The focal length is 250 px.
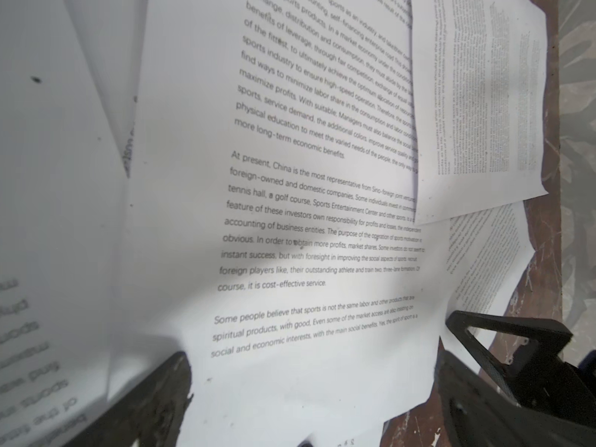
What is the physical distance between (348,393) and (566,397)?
158mm

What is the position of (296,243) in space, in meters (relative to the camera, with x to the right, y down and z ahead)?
(0.000, 0.009, 0.122)

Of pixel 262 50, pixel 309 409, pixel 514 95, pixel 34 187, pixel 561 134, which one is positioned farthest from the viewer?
pixel 561 134

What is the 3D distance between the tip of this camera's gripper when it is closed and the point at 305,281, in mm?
39

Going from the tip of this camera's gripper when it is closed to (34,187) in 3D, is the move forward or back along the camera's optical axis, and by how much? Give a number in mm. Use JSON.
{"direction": "back", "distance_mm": 19}

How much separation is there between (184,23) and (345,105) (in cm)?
7.8

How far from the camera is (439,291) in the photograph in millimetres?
191

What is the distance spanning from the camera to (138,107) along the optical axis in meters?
0.09

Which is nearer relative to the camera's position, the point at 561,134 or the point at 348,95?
the point at 348,95

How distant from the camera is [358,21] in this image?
135mm

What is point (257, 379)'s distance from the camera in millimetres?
114

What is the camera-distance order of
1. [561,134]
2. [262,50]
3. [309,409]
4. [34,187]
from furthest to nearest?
[561,134]
[309,409]
[262,50]
[34,187]

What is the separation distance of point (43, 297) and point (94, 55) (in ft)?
0.23

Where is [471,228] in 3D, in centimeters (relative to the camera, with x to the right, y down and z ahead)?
(15.5, 0.5, 21.6)

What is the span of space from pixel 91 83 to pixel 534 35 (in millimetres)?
419

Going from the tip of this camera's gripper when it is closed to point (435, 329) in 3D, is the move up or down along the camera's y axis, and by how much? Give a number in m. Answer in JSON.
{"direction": "down", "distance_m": 0.027}

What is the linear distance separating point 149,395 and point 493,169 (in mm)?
296

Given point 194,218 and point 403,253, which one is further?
point 403,253

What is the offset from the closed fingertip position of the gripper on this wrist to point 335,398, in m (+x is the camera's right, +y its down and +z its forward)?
(0.017, 0.041, 0.045)

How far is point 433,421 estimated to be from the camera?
0.20m

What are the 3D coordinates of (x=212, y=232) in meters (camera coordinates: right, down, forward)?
(-0.033, 0.003, 0.101)

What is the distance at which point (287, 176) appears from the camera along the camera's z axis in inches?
4.61

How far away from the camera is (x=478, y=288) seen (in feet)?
0.75

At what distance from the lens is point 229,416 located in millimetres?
108

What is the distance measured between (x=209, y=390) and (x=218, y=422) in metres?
0.01

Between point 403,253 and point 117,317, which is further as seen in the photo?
point 403,253

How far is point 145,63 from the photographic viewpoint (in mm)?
87
